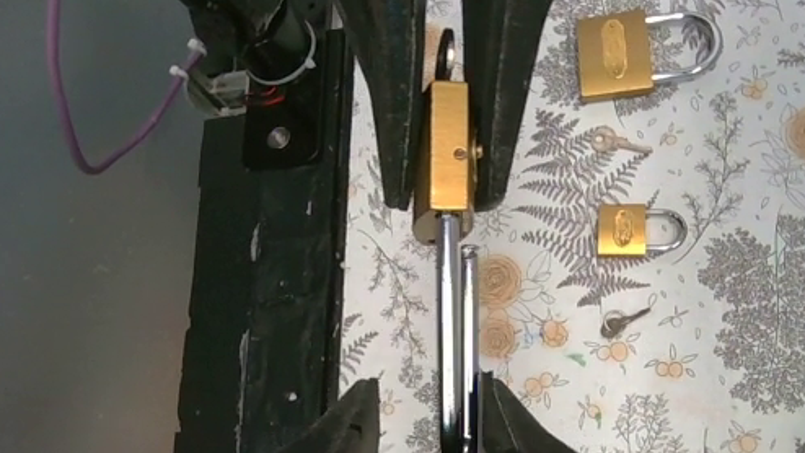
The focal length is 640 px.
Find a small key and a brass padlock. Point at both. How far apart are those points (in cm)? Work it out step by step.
Small key: pixel (615, 326), depth ≈ 42.3 cm
Brass padlock: pixel (615, 46), depth ≈ 46.0 cm
Gap across the image ≈ 20.2 cm
Depth gap = 46.0 − 42.3 = 3.7 cm
Straight-line distance = √(gap across the image² + depth gap²) = √(20.2² + 3.7²) = 20.5 cm
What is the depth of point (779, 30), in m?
0.449
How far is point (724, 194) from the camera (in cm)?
43.0
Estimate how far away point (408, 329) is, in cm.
46.1
